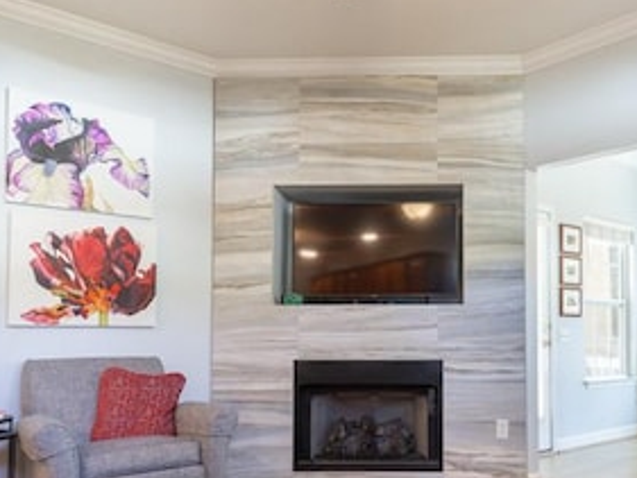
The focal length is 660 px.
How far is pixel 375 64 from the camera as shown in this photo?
4346mm

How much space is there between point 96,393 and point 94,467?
59 cm

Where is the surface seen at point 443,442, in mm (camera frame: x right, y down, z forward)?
(793, 1289, 3958)

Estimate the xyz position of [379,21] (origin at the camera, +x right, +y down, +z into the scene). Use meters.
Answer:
(0.37, -1.20, 3.83)

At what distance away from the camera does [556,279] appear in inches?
208

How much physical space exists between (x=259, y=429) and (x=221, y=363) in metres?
0.48

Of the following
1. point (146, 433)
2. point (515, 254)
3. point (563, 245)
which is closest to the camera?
point (146, 433)

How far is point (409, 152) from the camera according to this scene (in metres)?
4.28

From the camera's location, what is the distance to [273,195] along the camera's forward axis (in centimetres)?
437

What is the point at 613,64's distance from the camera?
146 inches

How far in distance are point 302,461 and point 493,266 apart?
5.67 ft

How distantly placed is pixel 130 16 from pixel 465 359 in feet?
9.00

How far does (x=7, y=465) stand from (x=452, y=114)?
3.21 meters

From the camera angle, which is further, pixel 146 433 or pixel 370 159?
pixel 370 159

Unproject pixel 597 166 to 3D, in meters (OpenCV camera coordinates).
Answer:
(2.56, -0.66, 5.79)

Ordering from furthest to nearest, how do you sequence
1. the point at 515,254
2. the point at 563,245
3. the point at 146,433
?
1. the point at 563,245
2. the point at 515,254
3. the point at 146,433

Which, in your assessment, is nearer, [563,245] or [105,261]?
[105,261]

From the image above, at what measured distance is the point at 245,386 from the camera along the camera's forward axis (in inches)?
164

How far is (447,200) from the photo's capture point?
14.0 feet

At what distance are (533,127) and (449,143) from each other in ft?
1.77

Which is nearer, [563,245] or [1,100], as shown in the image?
[1,100]

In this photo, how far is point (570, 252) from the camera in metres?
5.43

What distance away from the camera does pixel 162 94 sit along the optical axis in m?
4.29
